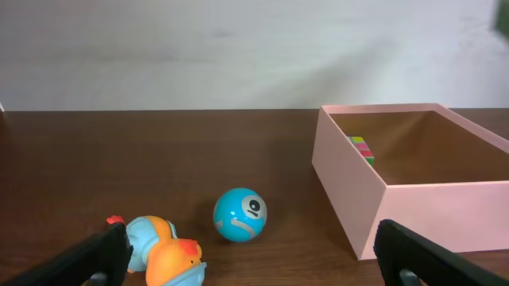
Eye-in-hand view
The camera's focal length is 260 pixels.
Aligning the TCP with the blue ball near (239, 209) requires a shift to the left.
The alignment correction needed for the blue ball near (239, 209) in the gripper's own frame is 1.5 cm left and 10.2 cm down.
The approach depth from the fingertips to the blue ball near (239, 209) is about 13.4 cm.
